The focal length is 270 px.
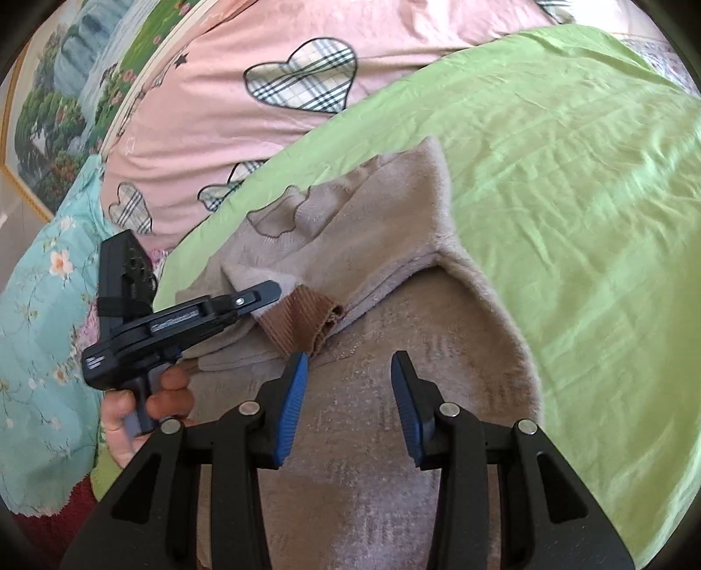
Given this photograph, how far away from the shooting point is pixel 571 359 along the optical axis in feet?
0.324

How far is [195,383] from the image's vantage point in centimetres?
31.2

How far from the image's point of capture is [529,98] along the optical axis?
21.4cm

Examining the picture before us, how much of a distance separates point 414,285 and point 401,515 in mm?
148

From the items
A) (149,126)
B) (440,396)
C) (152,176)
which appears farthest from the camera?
(152,176)

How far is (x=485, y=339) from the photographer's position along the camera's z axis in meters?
0.130

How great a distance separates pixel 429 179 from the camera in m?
0.219

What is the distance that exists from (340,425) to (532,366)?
0.404ft

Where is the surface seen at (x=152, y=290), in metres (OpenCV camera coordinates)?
(-0.191, 0.002, 0.215)

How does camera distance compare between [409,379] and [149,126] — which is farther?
[149,126]

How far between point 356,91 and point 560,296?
0.474 meters

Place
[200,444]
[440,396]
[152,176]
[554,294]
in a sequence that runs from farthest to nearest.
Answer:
[152,176]
[554,294]
[440,396]
[200,444]

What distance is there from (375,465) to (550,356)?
0.111 meters

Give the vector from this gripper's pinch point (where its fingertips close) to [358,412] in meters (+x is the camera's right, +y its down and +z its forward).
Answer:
(0.006, 0.043, 0.030)

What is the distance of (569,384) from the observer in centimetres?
9.3

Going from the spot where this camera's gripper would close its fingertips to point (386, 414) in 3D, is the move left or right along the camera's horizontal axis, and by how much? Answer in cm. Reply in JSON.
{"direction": "right", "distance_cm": 2.2}

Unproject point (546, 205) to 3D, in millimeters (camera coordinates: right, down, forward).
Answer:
(148, -61, 153)

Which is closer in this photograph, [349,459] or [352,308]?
[349,459]

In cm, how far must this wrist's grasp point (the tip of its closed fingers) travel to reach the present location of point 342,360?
7.0

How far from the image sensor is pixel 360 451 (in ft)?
0.453

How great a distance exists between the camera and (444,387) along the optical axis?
13.1 cm

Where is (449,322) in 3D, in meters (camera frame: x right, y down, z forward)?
(0.061, 0.021, 0.151)

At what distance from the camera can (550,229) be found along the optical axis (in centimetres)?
14.4

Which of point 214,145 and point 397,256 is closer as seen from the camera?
point 397,256

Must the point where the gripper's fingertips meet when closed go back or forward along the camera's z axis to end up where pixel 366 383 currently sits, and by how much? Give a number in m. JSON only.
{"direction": "forward", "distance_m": 0.039}

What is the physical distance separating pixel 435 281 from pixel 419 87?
37.5cm

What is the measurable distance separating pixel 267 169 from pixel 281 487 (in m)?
0.519
